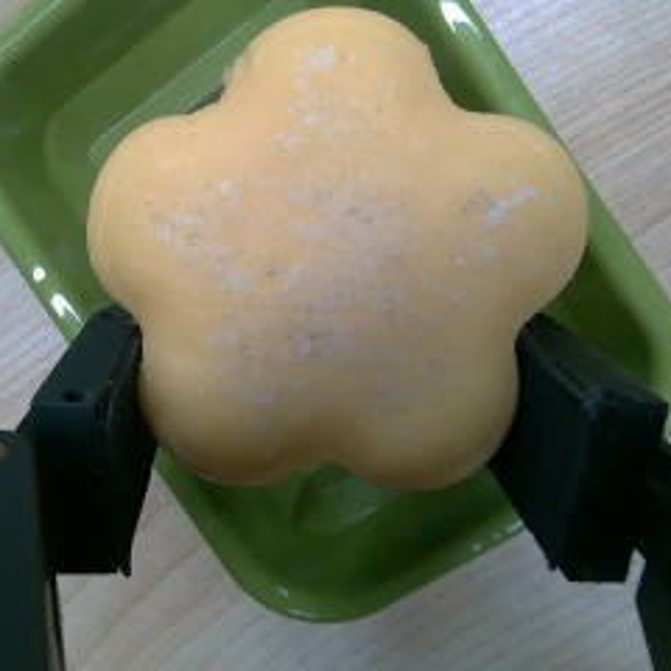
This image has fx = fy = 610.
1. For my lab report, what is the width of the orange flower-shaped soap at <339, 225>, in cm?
The orange flower-shaped soap at <339, 225> measures 6cm across.
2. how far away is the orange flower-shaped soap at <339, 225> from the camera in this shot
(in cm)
The depth of the orange flower-shaped soap at <339, 225> is 7cm.
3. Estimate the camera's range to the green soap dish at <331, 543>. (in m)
The green soap dish at <331, 543> appears at a camera distance of 0.13m.
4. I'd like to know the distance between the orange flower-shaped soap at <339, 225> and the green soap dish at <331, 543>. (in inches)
A straight line from the orange flower-shaped soap at <339, 225> to the green soap dish at <331, 543> would be 3in long.
